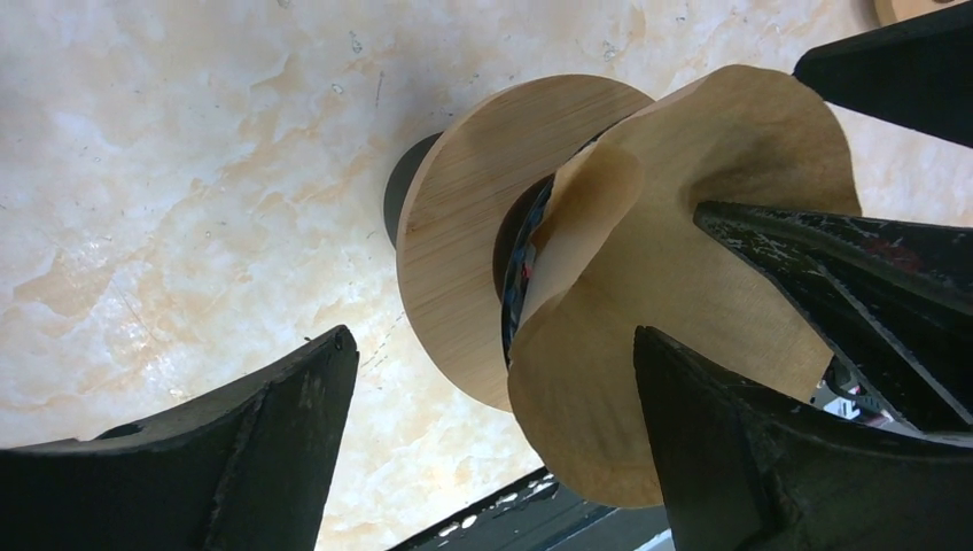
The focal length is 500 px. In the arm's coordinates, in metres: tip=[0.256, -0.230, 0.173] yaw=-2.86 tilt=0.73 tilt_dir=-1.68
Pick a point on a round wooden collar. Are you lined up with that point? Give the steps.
Round wooden collar: pixel (521, 132)
Going straight down, the gripper lands at: (477, 322)
Error right in the image ≈ 0.015 m
Error up in the image ≈ 0.061 m
Image right, in the arm's axes = (cos(yaw), sin(yaw)) = (cos(-2.86), sin(-2.86)) = (-0.961, -0.278)
Image up, in the arm's axes = (-sin(yaw), cos(yaw)) = (0.278, -0.961)
Move = error right * image right + error up * image up = 0.015 * (-0.961, -0.278) + 0.061 * (0.278, -0.961) = (0.003, -0.063) m
Goal = tip + move = (0.256, -0.230) + (0.003, -0.063) = (0.259, -0.293) m
Length of the move = sqrt(0.003^2 + (-0.063)^2) = 0.063 m
Lined up (within 0.02 m)? 0.063 >= 0.02, so no
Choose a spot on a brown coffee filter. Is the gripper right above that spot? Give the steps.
Brown coffee filter: pixel (738, 142)
Going straight down, the gripper lands at: (477, 322)
Error right in the image ≈ 0.053 m
Error up in the image ≈ 0.057 m
Image right, in the arm's axes = (cos(yaw), sin(yaw)) = (cos(-2.86), sin(-2.86)) = (-0.961, -0.278)
Image up, in the arm's axes = (-sin(yaw), cos(yaw)) = (0.278, -0.961)
Move = error right * image right + error up * image up = 0.053 * (-0.961, -0.278) + 0.057 * (0.278, -0.961) = (-0.035, -0.070) m
Goal = tip + move = (0.256, -0.230) + (-0.035, -0.070) = (0.221, -0.300) m
Length of the move = sqrt((-0.035)^2 + (-0.070)^2) = 0.078 m
Lined up (within 0.02 m)? 0.078 >= 0.02, so no
